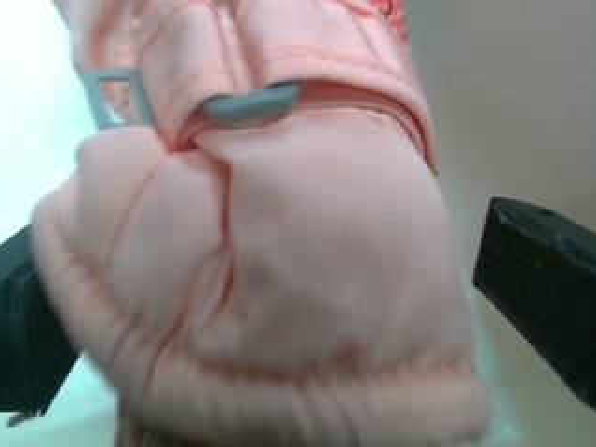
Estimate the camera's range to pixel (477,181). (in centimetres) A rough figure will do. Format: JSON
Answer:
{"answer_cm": 18}
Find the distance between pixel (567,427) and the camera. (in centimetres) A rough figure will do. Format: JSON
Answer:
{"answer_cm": 18}
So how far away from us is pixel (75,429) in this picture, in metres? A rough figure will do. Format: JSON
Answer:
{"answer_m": 0.14}
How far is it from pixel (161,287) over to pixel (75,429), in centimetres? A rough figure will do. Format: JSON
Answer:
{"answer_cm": 12}
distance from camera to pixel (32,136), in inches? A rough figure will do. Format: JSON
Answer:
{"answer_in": 6}
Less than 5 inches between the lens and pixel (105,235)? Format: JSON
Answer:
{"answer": true}
